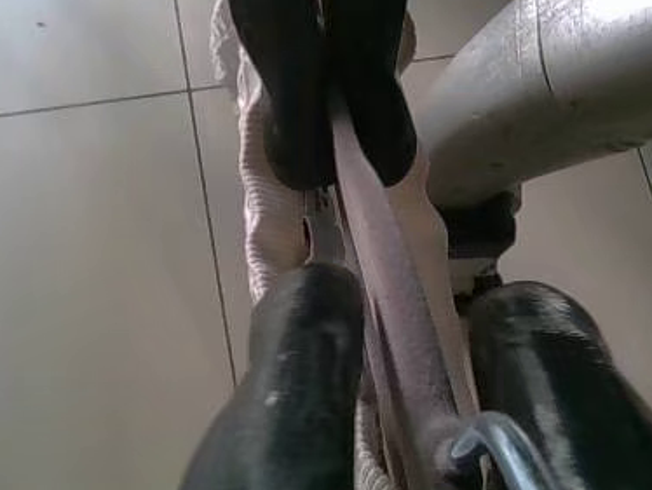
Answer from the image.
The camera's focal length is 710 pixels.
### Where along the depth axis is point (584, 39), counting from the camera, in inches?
About 12.0 inches from the camera.

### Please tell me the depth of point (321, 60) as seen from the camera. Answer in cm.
Looks like 14.5 centimetres.

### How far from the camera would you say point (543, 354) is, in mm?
About 72 millimetres.

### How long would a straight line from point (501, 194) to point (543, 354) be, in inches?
16.1 inches or so.

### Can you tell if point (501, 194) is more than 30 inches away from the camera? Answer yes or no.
no

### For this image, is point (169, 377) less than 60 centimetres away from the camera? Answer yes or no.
no

